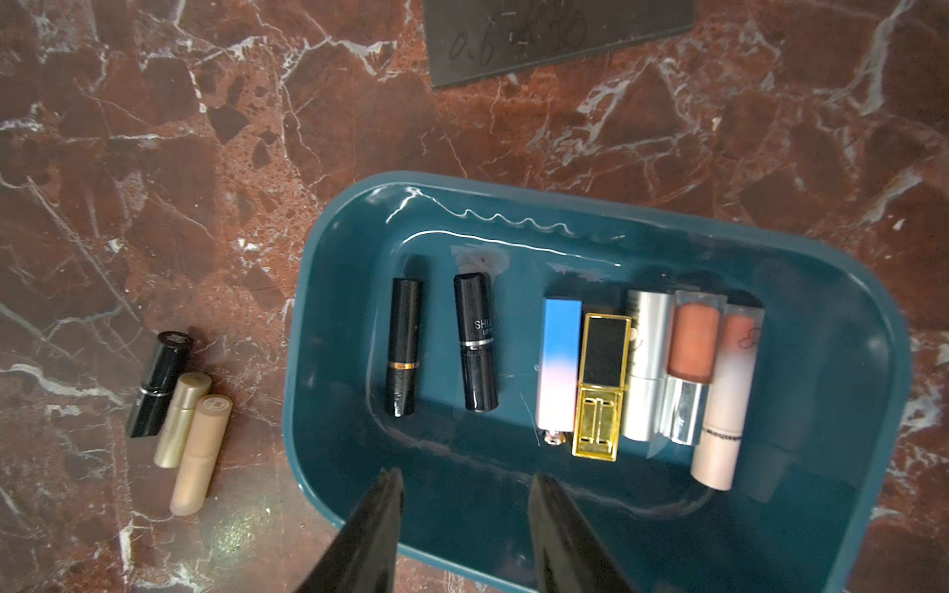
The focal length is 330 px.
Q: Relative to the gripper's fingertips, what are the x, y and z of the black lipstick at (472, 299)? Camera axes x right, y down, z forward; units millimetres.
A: 5, -49, 95
